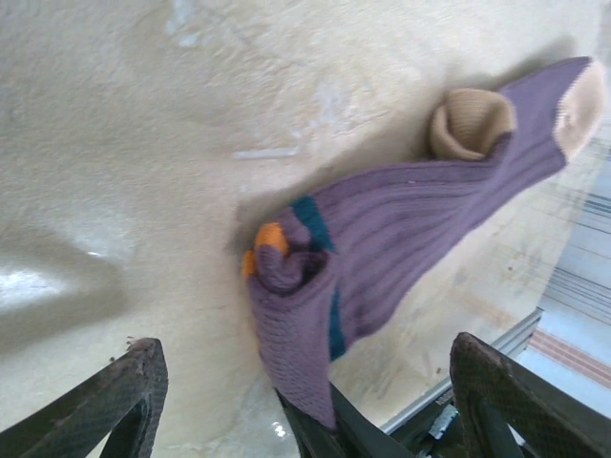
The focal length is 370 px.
Seen from the camera, the point at 222,91 lies at a depth of 0.101m.
The point at 394,72 has a depth from the camera of 0.143m.
Along the camera's viewing axis, the point at 460,49 is 0.166m out.
The distance separating the point at 32,282 and the point at 337,301 is roughly 0.108m.
From the viewpoint of this photo, the point at 32,282 is 0.088m away.
Looking at the point at 354,17 and the point at 337,301, what sits nearer the lens is the point at 354,17.
As far as I can tell, the point at 247,240 is 0.127m from the camera.
